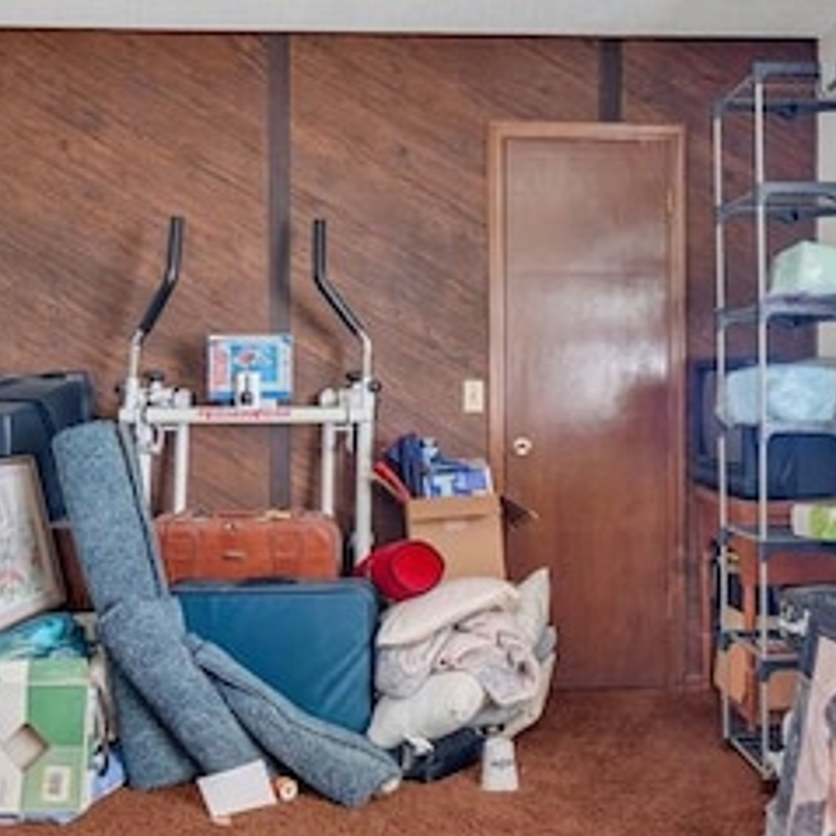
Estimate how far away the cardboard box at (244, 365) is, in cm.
378.5
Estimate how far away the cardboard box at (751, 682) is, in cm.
314.3
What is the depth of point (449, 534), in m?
3.615
